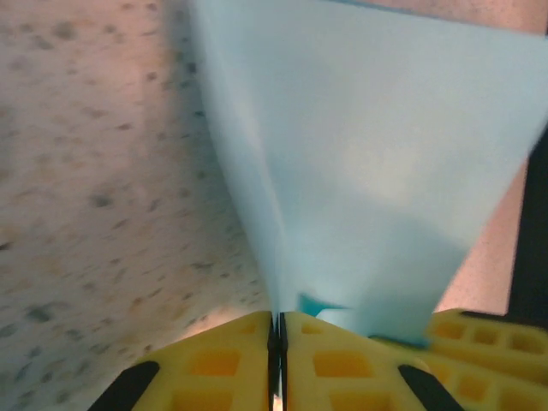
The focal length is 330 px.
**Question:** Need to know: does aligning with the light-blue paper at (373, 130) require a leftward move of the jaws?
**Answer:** no

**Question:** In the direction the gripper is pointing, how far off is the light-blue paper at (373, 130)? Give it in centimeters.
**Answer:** Roughly 6.0 cm ahead of the tips.

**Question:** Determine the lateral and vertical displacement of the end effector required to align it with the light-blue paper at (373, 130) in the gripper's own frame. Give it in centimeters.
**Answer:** You'd move 3.6 cm to the right and 4.0 cm up.

